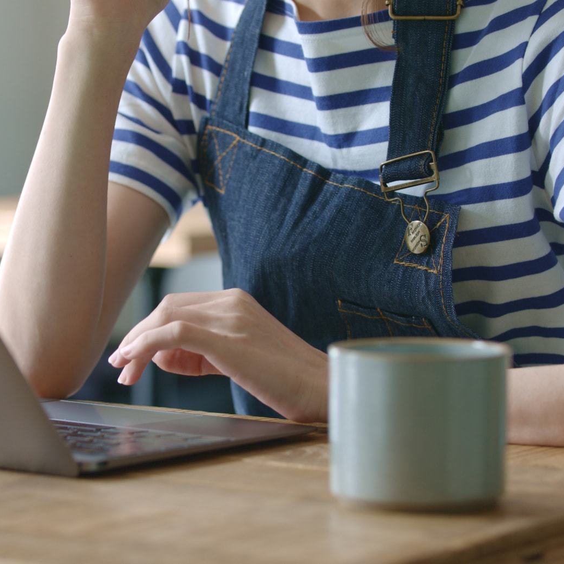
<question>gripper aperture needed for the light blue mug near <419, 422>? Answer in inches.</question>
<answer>Best guess: 3.4 inches.</answer>
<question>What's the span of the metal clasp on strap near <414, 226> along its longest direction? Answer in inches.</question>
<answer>around 2.7 inches</answer>
